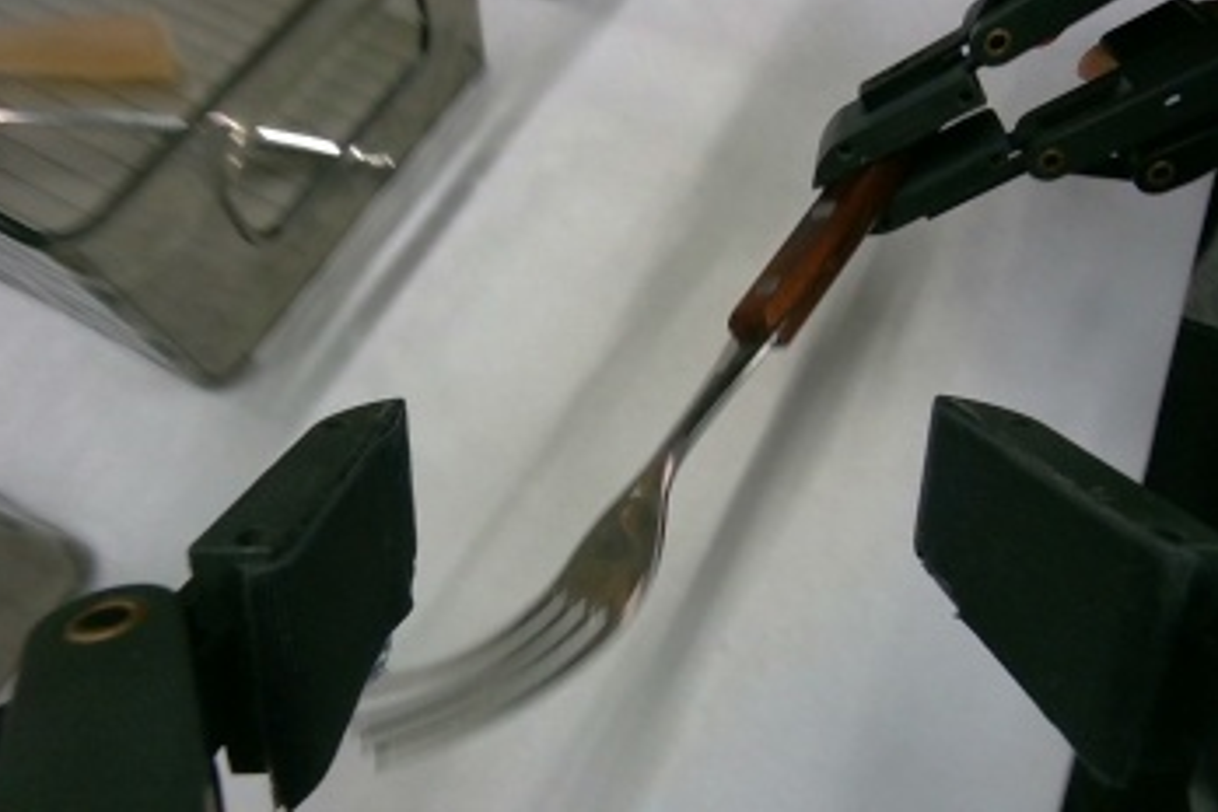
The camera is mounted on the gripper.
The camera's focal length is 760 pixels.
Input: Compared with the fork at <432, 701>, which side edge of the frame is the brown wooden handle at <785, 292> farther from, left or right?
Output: left
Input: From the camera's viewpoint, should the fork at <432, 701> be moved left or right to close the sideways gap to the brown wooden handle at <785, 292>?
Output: right
